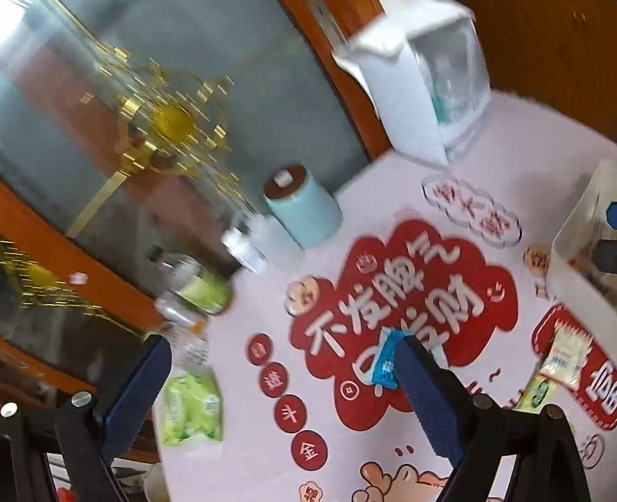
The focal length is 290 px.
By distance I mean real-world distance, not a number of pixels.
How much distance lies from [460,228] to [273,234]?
0.325m

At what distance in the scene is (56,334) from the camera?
0.537 metres

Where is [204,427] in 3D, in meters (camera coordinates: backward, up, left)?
(-0.397, -0.291, 0.165)

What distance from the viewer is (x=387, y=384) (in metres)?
0.352

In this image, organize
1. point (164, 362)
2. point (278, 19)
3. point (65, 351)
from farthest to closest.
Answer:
point (65, 351), point (278, 19), point (164, 362)

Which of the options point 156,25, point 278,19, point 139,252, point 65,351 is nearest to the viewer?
point 156,25

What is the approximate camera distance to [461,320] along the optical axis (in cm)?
36.3

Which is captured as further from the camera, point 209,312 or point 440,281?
point 209,312

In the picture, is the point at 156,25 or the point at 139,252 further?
the point at 139,252

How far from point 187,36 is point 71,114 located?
0.779ft

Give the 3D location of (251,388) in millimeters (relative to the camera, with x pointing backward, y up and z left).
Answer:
(-446, -231, 92)

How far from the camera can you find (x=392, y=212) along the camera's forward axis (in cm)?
53.4

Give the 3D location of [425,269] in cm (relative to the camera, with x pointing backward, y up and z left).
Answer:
(-43.6, -2.7, -18.4)

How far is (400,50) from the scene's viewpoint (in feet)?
1.136

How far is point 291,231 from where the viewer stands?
54.9 centimetres

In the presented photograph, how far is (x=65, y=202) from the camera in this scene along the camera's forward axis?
0.398 meters

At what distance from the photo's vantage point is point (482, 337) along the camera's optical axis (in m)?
0.334

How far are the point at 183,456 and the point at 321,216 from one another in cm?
52.4

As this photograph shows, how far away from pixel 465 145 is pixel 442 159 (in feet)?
0.252

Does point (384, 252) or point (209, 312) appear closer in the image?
point (384, 252)

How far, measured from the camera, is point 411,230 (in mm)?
491

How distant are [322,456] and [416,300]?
26.3 cm

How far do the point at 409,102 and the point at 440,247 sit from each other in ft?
0.808
